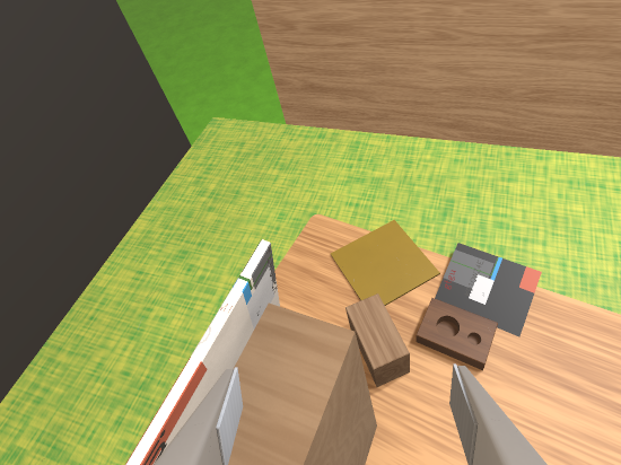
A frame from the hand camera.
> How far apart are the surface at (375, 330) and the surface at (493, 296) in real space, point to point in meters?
0.133
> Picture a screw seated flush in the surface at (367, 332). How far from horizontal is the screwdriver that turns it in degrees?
90
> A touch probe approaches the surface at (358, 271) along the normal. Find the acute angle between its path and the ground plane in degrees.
90
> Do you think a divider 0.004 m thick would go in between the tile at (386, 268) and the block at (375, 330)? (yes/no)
Yes.
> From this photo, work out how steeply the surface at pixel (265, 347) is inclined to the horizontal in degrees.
0
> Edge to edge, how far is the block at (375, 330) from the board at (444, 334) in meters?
0.019
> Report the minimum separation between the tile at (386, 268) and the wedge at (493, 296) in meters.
0.005
